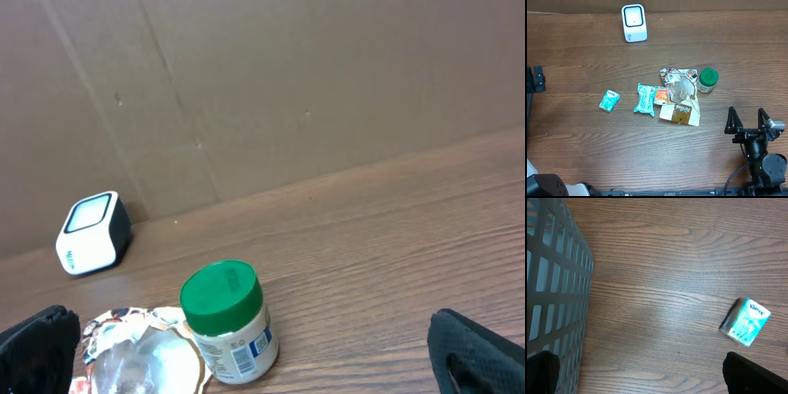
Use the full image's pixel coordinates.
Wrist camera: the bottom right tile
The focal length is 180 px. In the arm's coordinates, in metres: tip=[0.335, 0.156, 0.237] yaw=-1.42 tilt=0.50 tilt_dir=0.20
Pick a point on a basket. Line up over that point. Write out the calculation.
Basket: pixel (552, 290)
Going straight down, the gripper lands at: (642, 320)
Gap right in the image ≈ -0.076 m
Gap up in the image ≈ 0.041 m
Image right, in the arm's axes = (cos(yaw), sin(yaw)) = (cos(-1.42), sin(-1.42)) = (0.150, -0.989)
Image up, in the arm's axes = (-sin(yaw), cos(yaw)) = (0.989, 0.150)
Move = gap right × image right + gap up × image up = -0.076 × (0.150, -0.989) + 0.041 × (0.989, 0.150) = (0.029, 0.081) m
New position = tip + move = (0.335, 0.156) + (0.029, 0.081) = (0.364, 0.237) m
Length of the move = √(0.029² + 0.081²) = 0.086 m
Already lined up (within 0.02 m)? 0.086 ≥ 0.02, so no
